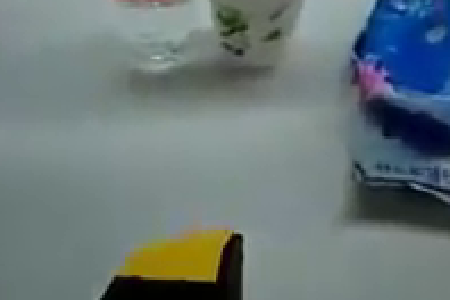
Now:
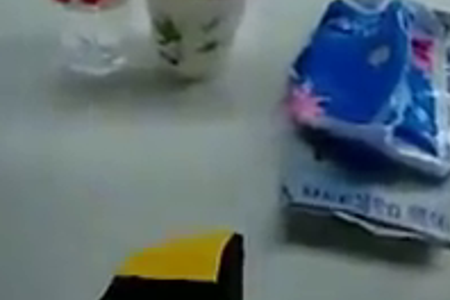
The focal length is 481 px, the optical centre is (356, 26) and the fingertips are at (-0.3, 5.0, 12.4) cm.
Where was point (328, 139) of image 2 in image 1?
[397, 117]
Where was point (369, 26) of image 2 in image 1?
[423, 7]
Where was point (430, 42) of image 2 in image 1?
out of view
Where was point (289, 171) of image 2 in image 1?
[360, 149]
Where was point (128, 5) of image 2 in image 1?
[192, 0]
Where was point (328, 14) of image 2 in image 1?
out of view
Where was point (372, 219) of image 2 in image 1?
[443, 189]
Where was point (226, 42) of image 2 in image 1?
[288, 29]
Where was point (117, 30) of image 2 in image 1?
[180, 25]
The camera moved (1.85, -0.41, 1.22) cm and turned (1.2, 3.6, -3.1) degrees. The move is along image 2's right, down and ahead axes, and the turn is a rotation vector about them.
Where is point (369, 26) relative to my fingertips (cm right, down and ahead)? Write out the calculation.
In image 1: (423, 7)
Lens distortion: small
With the camera's turn undone = (423, 7) rotated by (-1.2, -3.6, 3.1) degrees = (393, 20)
Parallax in x = 393 − 369 = 24 px
Pixels from centre = 393 − 356 = 37 px
Depth = (focal length × move right − pixels from centre × move ahead) ÷ parallax = (481 × 1.85 − 37 × 1.22) ÷ 24 = (889.85 − 45.14) ÷ 24 = 844.71 ÷ 24 = 35.2 cm
Right of the camera = (x − centre x) × depth ÷ focal length = (369 − 356) × 35.2 ÷ 481 = 1.0 cm
Down from the camera = (y − centre y) × depth ÷ focal length = (26 − 26) × 35.2 ÷ 481 = 0.0 cm
Offset = (right, down, depth) − fingertips = (1.0, 0.0, 35.2) − (-0.3, 5.0, 12.4) = (1.3, -5.0, 22.8) cm
Between the fingers? no
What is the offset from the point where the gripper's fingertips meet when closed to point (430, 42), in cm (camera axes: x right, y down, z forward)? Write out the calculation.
In image 1: out of view, so can't triangulate
Depth by eye ≈ 36.8 cm
Right of the camera = (x − centre x) × depth ÷ focal length = (430 − 356) × 36.8 ÷ 481 = 5.7 cm
Down from the camera = (y − centre y) × depth ÷ focal length = (42 − 26) × 36.8 ÷ 481 = 1.2 cm
Offset = (right, down, depth) − fingertips = (5.7, 1.2, 36.8) − (-0.3, 5.0, 12.4) = (6.0, -3.8, 24.4) cm
Between the fingers? no
